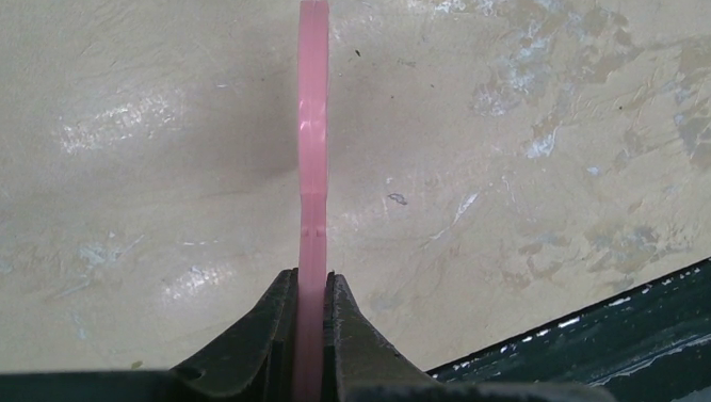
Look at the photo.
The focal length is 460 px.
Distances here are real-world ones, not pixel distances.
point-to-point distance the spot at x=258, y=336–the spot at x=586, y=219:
13 inches
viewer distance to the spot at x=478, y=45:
12 inches
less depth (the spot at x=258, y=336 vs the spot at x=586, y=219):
the spot at x=258, y=336
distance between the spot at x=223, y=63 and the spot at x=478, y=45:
7 inches
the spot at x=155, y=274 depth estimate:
12 inches
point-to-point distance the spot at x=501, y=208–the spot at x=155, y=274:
10 inches
